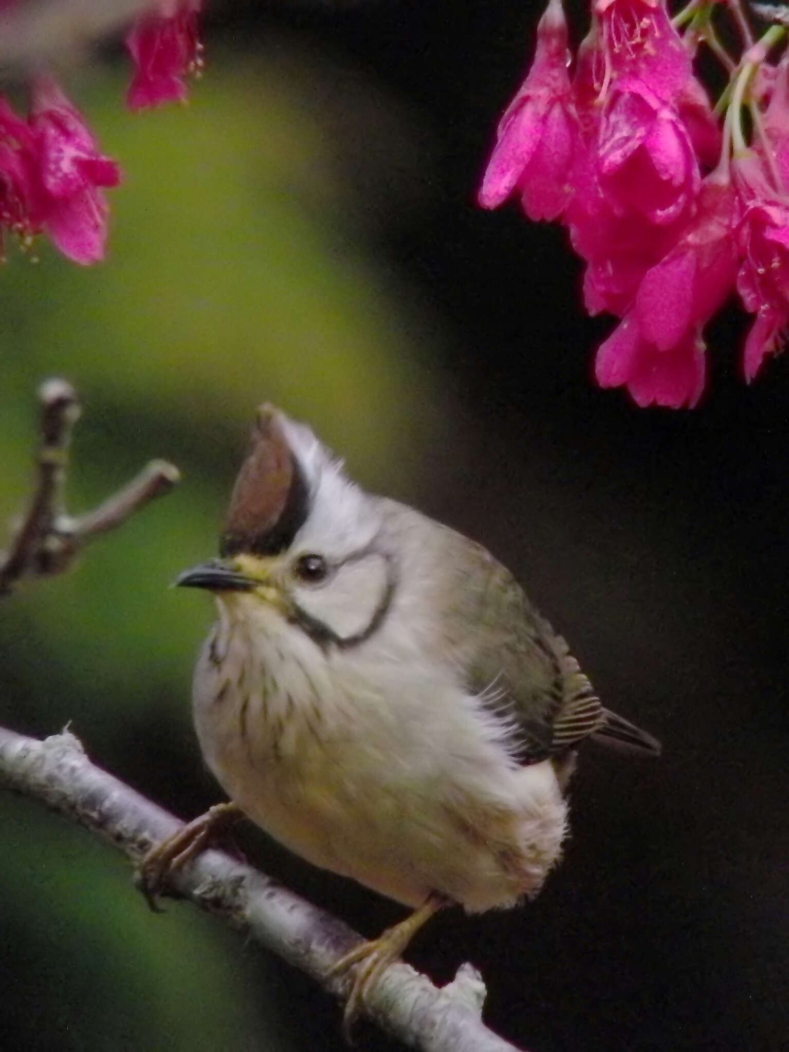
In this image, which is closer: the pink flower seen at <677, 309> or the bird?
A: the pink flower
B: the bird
A
